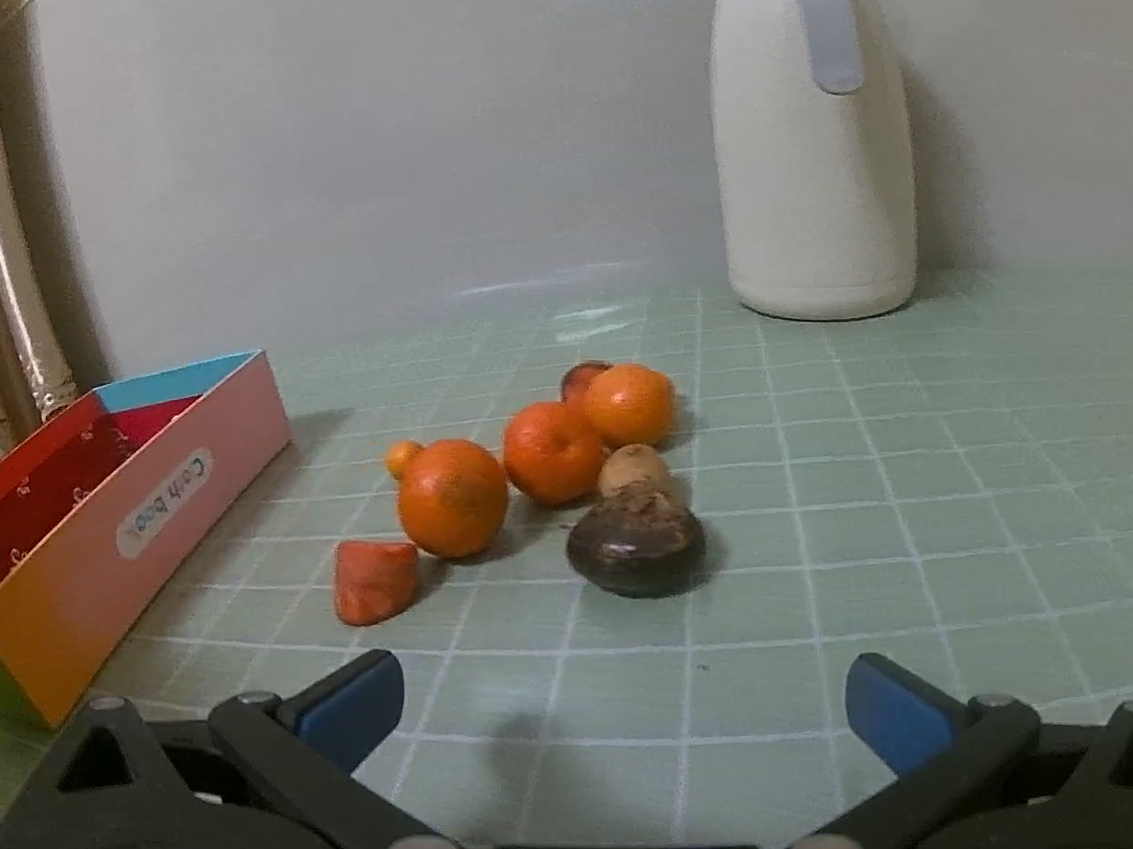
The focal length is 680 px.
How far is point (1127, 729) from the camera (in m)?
0.07
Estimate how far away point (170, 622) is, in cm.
23.7
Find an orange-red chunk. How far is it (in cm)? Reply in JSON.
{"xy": [374, 580], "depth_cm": 22.0}
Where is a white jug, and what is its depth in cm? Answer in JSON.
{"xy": [815, 139], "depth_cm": 34.3}
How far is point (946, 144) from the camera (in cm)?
43.9
